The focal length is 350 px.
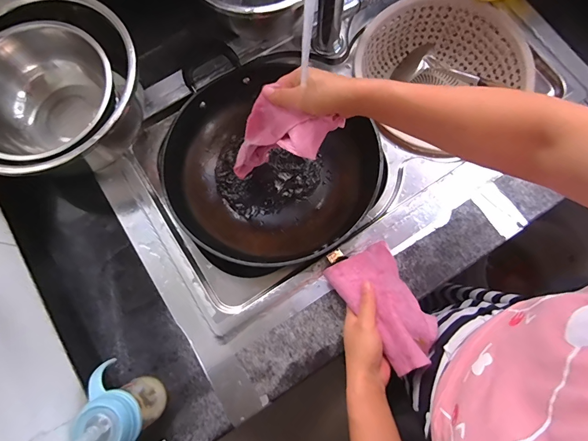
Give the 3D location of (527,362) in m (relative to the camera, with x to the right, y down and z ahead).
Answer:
(0.174, 0.106, 0.259)

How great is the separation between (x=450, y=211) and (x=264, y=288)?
31.5cm

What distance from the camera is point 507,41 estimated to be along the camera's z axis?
0.622 metres

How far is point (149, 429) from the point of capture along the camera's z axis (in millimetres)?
452

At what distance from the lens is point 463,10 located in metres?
0.638

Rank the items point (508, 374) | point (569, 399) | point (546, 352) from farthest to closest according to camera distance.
point (508, 374), point (546, 352), point (569, 399)

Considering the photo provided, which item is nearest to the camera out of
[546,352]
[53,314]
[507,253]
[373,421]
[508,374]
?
[546,352]

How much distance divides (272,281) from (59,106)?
455 mm

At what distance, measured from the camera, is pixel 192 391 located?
1.606 ft

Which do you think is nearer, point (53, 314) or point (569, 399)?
point (569, 399)

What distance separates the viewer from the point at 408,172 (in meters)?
0.561

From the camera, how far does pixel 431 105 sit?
36.2cm

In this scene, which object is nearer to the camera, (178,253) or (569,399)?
(569,399)

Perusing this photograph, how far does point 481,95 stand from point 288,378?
42.2cm

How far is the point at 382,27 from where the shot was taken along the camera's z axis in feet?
2.098

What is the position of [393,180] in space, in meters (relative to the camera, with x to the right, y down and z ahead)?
(0.163, -0.066, 0.570)

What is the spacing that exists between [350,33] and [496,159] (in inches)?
15.70

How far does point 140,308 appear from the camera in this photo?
512mm

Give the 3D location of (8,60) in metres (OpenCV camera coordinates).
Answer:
(-0.371, -0.208, 0.452)

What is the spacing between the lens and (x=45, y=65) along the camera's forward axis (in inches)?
19.63

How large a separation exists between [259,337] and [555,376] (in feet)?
1.188

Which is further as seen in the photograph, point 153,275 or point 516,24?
point 516,24

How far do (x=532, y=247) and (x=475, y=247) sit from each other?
0.740 m
